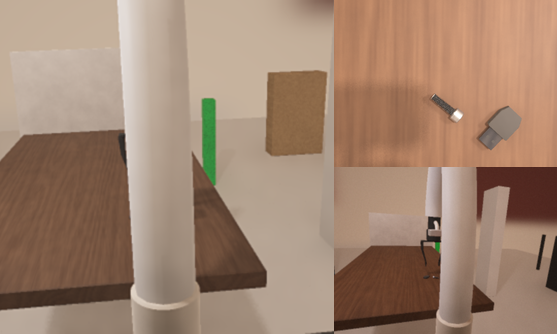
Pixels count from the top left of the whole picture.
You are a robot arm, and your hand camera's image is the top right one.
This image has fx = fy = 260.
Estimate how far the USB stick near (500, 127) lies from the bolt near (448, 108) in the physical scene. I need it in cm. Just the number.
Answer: 3.8
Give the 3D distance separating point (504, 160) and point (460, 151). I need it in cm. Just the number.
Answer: 3.3
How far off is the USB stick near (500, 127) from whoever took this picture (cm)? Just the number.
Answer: 17.7
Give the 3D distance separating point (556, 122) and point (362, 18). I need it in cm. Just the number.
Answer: 15.8
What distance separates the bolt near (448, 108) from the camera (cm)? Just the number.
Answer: 17.9
